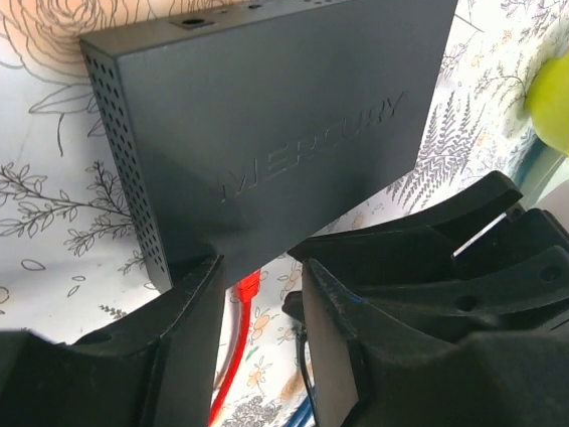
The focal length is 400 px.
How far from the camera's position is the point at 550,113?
376mm

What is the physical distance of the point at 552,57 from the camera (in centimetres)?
39.6

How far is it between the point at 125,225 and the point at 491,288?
5.88 inches

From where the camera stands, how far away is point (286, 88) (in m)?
0.130

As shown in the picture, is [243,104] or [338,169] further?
[338,169]

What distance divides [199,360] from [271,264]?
0.441 feet

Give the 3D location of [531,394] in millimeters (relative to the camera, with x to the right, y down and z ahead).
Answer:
(19, 14, 31)

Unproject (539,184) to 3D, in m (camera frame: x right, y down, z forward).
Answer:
(0.325, -0.037, 0.515)

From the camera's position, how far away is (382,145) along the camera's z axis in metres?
0.194

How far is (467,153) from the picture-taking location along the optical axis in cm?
36.2

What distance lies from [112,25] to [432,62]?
5.71 inches

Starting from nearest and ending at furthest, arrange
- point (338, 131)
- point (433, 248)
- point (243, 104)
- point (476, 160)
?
point (243, 104) < point (338, 131) < point (433, 248) < point (476, 160)

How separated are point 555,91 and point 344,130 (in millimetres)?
310

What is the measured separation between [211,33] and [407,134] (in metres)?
0.132

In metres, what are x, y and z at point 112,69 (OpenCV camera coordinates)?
(-0.041, -0.034, 0.092)

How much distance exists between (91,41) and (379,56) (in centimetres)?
10.7

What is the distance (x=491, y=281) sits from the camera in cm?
16.9

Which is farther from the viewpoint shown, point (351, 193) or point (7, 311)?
point (351, 193)

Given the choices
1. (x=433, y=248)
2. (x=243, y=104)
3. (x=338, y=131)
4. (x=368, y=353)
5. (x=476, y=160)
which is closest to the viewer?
(x=368, y=353)

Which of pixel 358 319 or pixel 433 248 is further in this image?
pixel 433 248

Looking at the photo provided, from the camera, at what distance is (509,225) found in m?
0.200

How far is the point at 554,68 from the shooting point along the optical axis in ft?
1.227

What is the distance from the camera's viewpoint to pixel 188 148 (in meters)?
0.115
